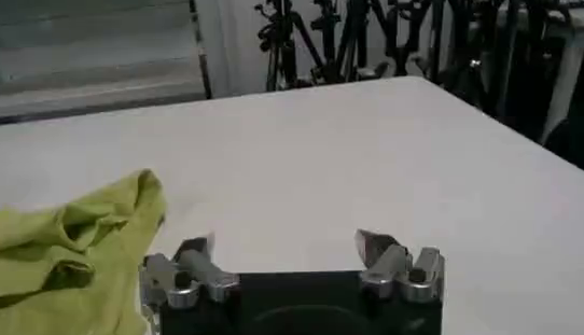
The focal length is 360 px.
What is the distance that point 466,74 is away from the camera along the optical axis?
1.196 metres

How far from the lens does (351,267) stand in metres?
0.273

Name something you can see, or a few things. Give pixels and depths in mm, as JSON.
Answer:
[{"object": "shirt", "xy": [40, 253], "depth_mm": 300}]

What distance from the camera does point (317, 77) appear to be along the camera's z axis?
4.086ft

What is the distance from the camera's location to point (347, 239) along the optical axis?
0.988 feet

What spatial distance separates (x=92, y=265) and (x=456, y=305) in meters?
0.274

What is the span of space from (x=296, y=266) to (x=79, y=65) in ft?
4.905

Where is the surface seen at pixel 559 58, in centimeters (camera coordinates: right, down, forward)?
(90.5, -36.8, 122.5)

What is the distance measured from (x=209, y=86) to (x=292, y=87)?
26.8 cm

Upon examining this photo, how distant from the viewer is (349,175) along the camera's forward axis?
15.62 inches

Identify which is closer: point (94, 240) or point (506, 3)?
point (94, 240)

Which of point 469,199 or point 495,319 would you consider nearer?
point 495,319

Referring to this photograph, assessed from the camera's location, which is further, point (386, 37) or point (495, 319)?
point (386, 37)

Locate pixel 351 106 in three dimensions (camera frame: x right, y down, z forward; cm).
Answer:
(9.8, -10.1, 59.0)

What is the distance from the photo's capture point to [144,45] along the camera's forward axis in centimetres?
139.0

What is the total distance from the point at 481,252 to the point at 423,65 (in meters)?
1.327

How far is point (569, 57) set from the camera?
119.4 centimetres

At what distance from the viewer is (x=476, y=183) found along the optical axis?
0.359 metres
